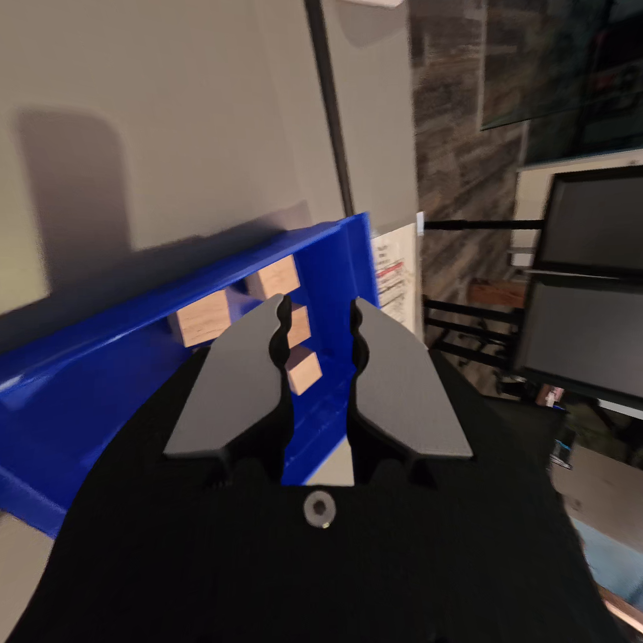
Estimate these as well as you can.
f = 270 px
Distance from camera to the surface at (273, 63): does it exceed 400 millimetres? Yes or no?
No.
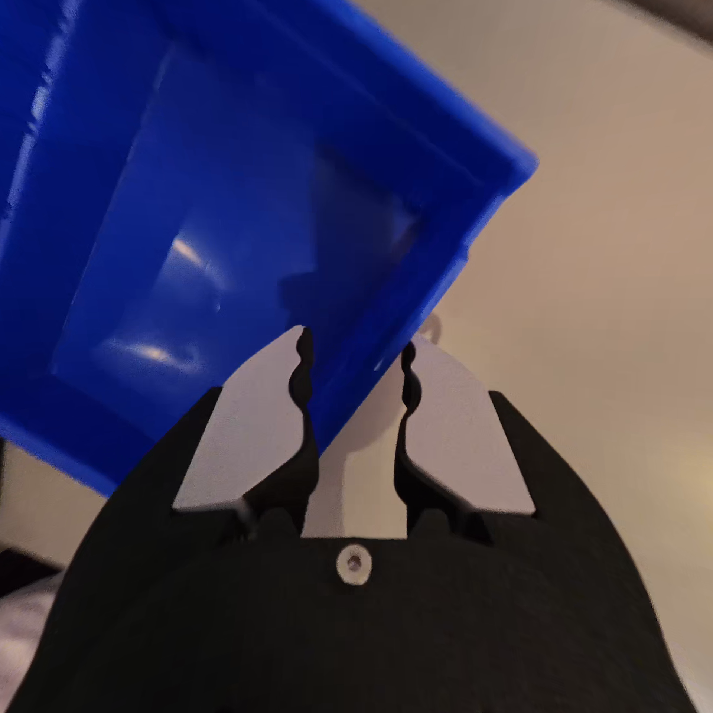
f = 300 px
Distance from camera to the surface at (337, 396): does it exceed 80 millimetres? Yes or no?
Yes.
